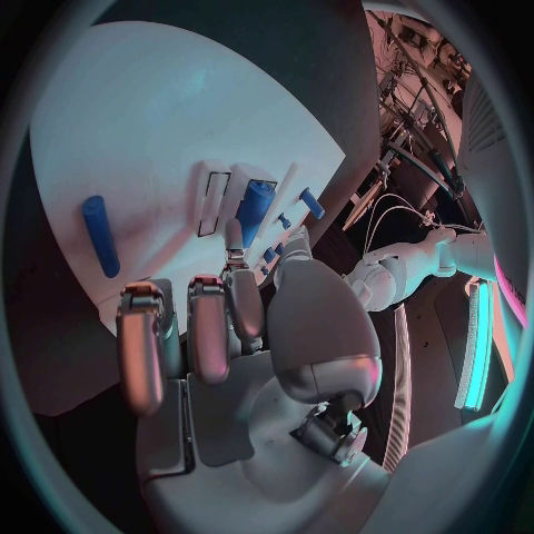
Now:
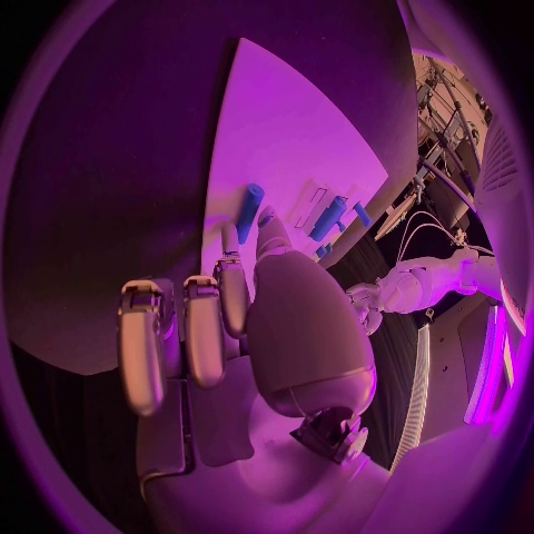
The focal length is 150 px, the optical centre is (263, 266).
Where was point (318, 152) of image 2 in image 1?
[198, 117]
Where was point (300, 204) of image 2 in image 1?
[198, 201]
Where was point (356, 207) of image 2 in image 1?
[303, 196]
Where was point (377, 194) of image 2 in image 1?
[335, 179]
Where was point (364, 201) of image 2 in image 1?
[316, 188]
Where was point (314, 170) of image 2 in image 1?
[201, 147]
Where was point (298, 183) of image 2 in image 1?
[178, 171]
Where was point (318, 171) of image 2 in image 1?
[212, 148]
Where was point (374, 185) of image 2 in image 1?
[327, 166]
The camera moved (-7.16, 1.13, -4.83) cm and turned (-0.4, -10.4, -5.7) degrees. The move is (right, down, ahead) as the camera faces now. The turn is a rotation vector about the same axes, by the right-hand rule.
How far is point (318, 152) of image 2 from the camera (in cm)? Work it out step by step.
Same point in image 1: (198, 117)
Lens distortion: too large to triangulate
Depth by eye ≈ 12.1 cm
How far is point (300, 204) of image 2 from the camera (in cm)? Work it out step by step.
Same point in image 1: (198, 201)
Lens distortion: too large to triangulate
Depth by eye ≈ 16.6 cm
